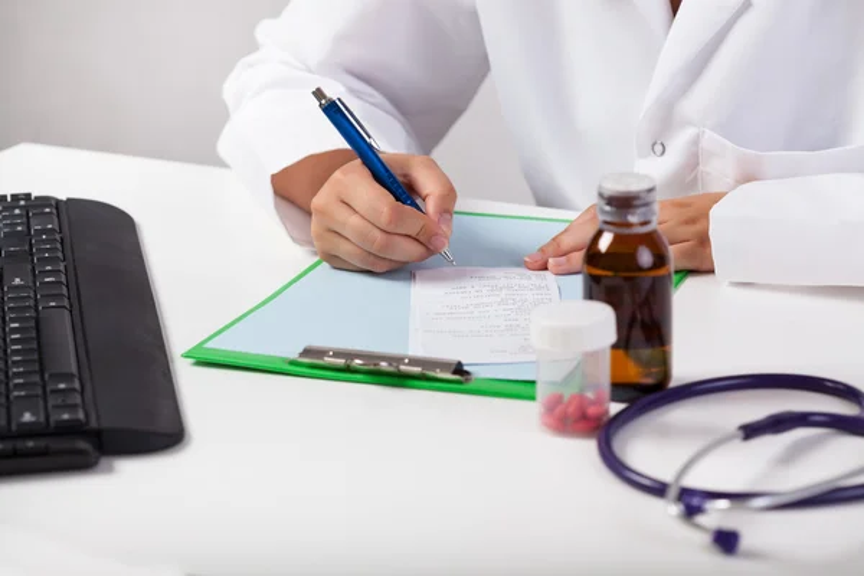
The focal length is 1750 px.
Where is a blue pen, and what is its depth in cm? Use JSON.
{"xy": [366, 150], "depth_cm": 111.4}
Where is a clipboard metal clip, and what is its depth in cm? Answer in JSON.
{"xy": [385, 363], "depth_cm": 94.1}
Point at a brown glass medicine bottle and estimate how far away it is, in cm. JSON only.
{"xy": [634, 282], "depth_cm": 89.3}
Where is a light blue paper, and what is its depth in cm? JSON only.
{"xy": [386, 298], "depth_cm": 105.0}
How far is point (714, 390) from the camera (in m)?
0.906
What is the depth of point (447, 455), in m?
0.867
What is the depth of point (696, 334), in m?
0.985
